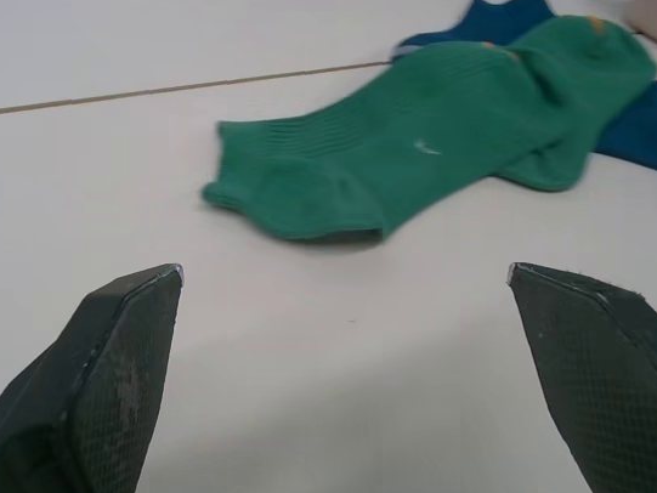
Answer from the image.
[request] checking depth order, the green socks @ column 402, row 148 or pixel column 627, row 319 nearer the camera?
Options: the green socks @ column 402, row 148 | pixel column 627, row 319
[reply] pixel column 627, row 319
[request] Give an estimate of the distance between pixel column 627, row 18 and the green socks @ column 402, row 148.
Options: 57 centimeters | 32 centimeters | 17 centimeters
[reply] 32 centimeters
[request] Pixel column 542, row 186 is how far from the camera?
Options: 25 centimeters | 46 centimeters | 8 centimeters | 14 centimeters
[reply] 25 centimeters
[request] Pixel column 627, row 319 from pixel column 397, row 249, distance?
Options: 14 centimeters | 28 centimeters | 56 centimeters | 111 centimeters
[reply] 14 centimeters
